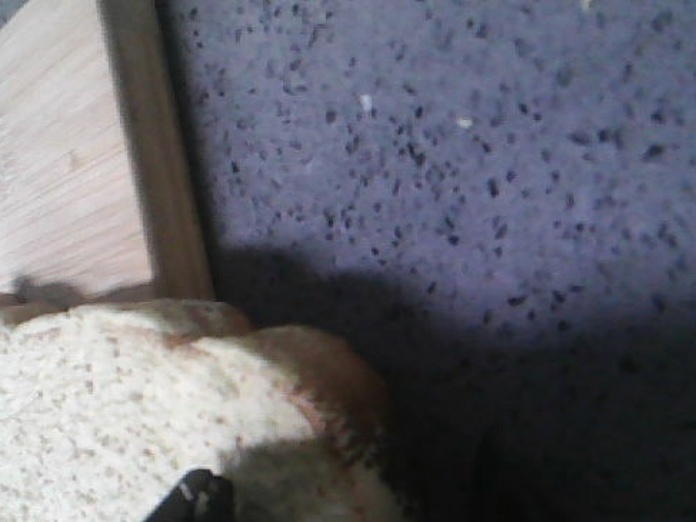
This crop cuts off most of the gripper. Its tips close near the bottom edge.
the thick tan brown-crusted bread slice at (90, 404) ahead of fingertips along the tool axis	3.5 cm
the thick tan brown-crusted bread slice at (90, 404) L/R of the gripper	Left
